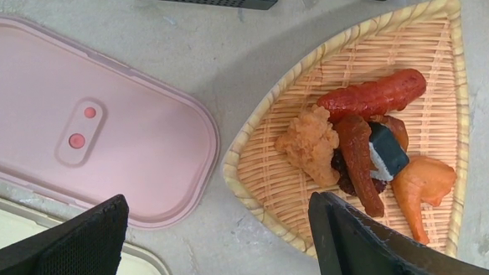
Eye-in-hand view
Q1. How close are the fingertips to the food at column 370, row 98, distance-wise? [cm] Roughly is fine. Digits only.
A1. 16

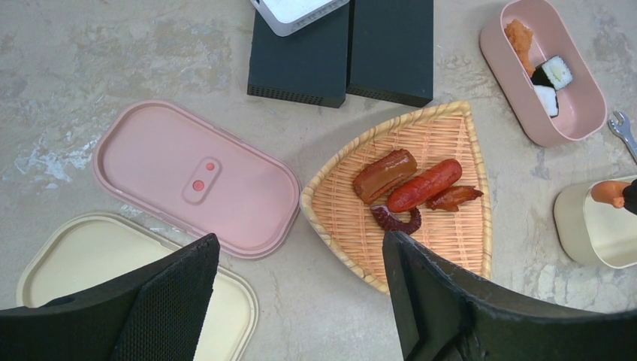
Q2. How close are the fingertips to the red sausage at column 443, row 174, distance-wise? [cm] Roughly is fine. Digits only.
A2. 23

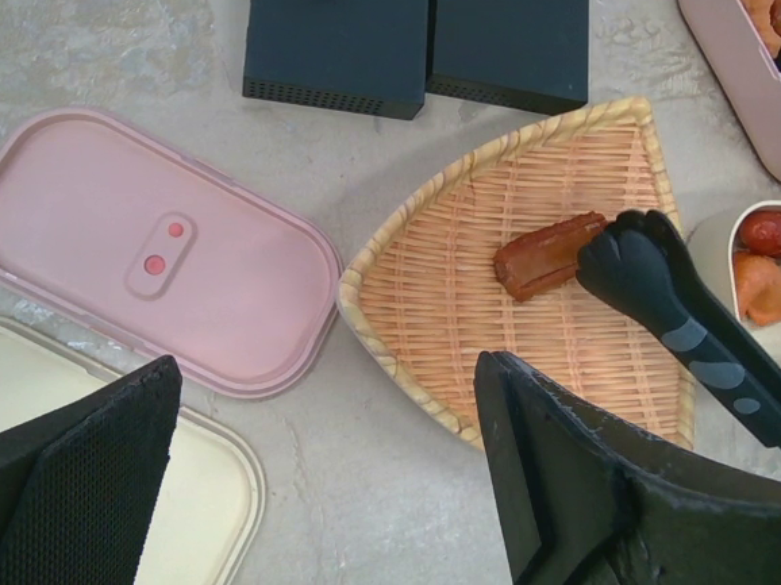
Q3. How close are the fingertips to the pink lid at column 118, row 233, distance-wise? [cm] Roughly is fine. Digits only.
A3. 19

